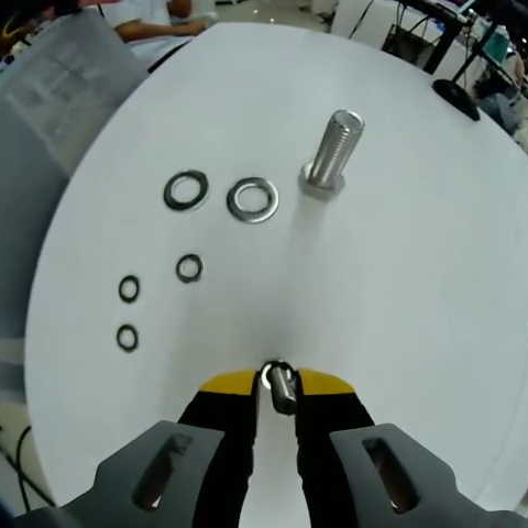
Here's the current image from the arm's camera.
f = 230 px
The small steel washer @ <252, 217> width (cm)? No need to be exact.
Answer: My estimate is 4 centimeters.
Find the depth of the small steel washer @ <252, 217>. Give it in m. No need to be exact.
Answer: Roughly 0.15 meters from the viewpoint.
